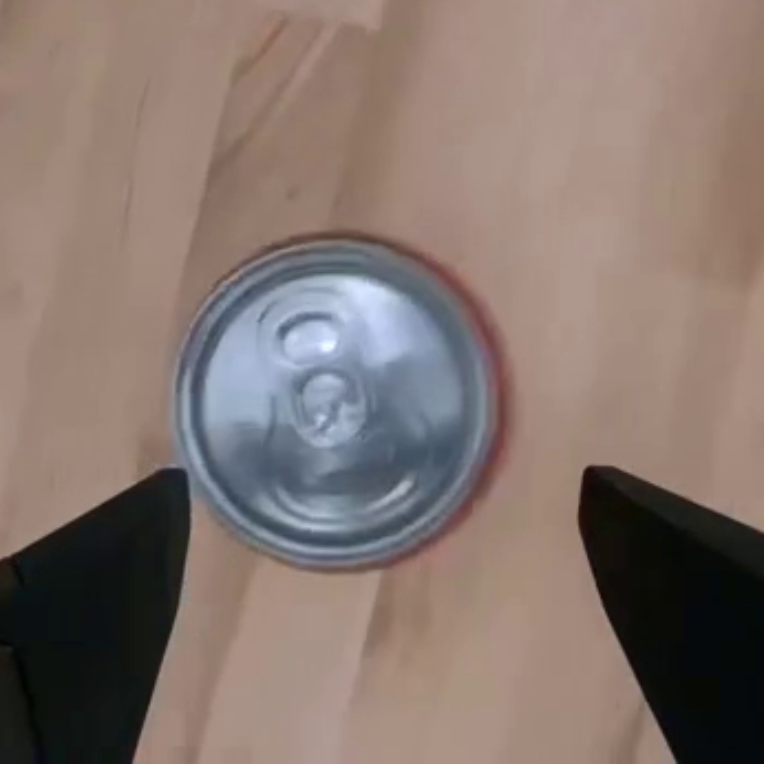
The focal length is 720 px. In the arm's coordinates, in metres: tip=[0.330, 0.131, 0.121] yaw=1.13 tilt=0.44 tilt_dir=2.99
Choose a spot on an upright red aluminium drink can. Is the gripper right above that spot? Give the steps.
Upright red aluminium drink can: at (336, 402)
Going straight down, the gripper lands at: (408, 451)
Offset right in the image ~ -0.024 m
Offset up in the image ~ 0.015 m
Image right, in the arm's axes = (cos(yaw), sin(yaw)) = (cos(1.13), sin(1.13)) = (0.427, 0.904)
Image up, in the arm's axes = (-sin(yaw), cos(yaw)) = (-0.904, 0.427)
Move = offset right * image right + offset up * image up = -0.024 * (0.427, 0.904) + 0.015 * (-0.904, 0.427) = (-0.024, -0.015) m
Goal = tip + move = (0.330, 0.131) + (-0.024, -0.015) = (0.306, 0.116) m
Length of the move = sqrt((-0.024)**2 + (-0.015)**2) = 0.028 m
Lined up (within 0.02 m)? 0.028 >= 0.02, so no
